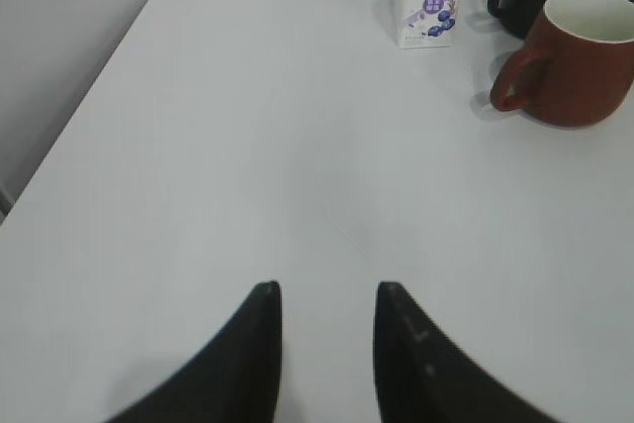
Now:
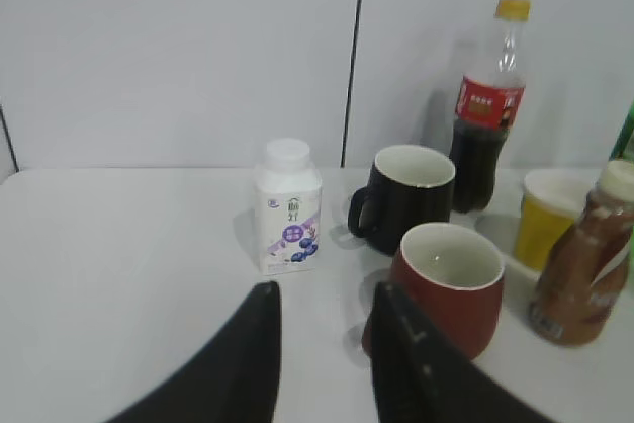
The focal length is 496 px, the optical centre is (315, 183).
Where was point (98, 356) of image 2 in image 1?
[262, 93]
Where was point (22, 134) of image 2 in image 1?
out of view
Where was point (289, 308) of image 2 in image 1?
[422, 74]
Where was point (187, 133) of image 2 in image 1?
out of view
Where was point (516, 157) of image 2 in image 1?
out of view
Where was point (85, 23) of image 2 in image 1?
out of view
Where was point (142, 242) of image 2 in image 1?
[291, 16]
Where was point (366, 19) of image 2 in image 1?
out of view
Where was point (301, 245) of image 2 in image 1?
[439, 18]
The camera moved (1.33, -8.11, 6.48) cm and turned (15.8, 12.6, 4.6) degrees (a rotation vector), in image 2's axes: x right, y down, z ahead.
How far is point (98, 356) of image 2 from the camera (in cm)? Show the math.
Same point in image 1: (262, 93)
Lens distortion: small
Without the rotation = (262, 93) rotated by (-15.8, -12.6, -4.6) degrees = (146, 240)
Parallax in y = 240 - 356 = -116 px
Pixels from centre = 240 - 183 = 57 px
Depth = (focal length · move down - pixels from centre · move ahead) / parallax = (496 · (-8.11) - 57 · 6.48) / (-116) = (-4022.56 - 369.36) / (-116) = -4391.92 / (-116) = 37.9 cm
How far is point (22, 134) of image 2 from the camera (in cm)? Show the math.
Same point in image 1: out of view, so can't triangulate
Depth ≈ 58.0 cm
